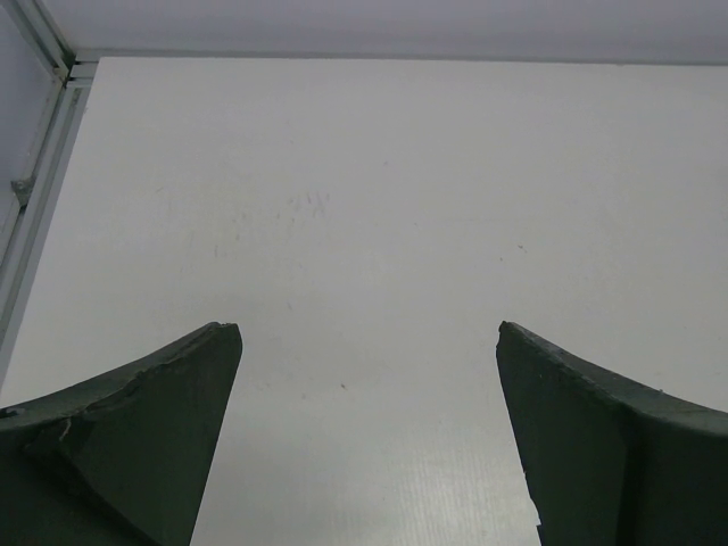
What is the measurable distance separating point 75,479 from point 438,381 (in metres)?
0.354

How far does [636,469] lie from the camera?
69 millimetres

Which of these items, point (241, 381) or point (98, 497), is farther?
point (241, 381)

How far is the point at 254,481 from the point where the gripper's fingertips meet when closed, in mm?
267

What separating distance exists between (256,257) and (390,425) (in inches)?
8.11

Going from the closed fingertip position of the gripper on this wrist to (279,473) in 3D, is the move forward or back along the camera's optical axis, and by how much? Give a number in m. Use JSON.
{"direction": "forward", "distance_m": 0.209}

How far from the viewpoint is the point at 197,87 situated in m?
0.543

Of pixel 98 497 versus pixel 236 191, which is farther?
pixel 236 191

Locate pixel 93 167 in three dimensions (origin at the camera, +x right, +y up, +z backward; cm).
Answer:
(-29.4, 11.9, -48.0)

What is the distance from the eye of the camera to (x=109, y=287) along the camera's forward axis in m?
0.420

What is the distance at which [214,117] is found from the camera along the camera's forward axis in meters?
0.523

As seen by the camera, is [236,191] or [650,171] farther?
[650,171]

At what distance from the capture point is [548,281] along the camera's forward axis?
45.3 centimetres

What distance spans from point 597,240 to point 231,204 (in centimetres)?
39.5

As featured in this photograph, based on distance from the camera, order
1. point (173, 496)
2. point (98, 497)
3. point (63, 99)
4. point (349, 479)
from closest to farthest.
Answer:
point (98, 497), point (173, 496), point (349, 479), point (63, 99)

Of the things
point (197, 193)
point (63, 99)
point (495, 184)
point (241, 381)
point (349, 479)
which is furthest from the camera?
point (63, 99)

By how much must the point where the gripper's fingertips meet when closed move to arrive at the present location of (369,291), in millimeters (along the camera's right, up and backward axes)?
(4, 4, -286)

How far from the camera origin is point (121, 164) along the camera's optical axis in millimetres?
484

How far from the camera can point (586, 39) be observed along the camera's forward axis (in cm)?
59.9

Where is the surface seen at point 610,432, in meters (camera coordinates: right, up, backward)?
(0.043, -0.027, -0.077)

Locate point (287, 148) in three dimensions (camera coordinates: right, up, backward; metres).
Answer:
(-0.088, 0.147, -0.509)

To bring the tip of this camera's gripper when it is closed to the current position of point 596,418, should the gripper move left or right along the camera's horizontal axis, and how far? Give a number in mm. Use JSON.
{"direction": "right", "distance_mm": 43}

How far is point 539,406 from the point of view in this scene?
11.0 centimetres

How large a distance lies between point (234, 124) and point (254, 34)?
0.143m

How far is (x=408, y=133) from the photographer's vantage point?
531mm

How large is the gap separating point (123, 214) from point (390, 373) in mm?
316

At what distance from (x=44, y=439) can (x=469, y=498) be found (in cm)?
35.9
